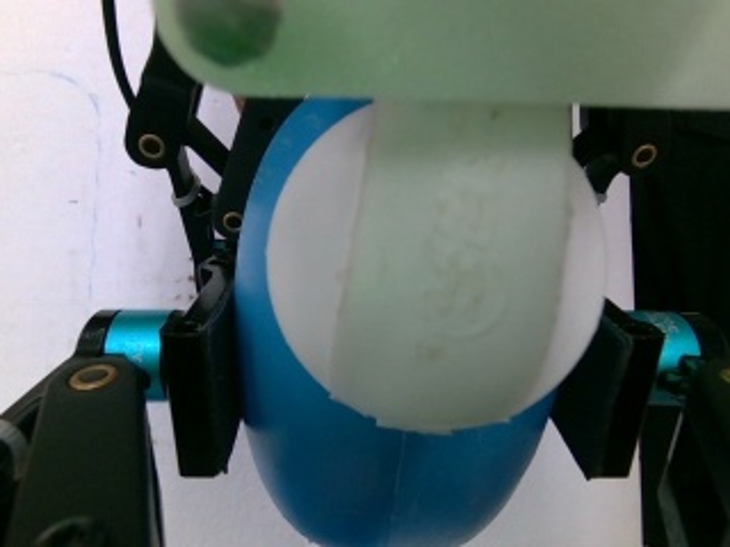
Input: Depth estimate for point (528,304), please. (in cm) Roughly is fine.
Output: 6 centimeters
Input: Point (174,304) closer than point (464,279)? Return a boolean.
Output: False
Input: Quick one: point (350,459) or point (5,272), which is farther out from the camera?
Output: Point (5,272)
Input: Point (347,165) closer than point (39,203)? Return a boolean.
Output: True
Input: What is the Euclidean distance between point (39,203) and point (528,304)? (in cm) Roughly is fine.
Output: 29 centimeters
